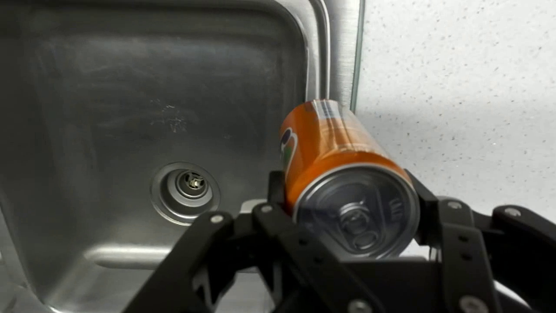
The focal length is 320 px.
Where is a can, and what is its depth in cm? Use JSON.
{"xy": [352, 201], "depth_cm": 13.8}
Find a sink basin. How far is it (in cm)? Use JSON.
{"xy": [153, 88], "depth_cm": 44.6}
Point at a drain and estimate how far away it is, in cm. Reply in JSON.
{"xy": [184, 186], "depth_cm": 54.7}
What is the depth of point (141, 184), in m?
0.51
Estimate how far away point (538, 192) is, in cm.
35.5
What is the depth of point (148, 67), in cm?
43.4
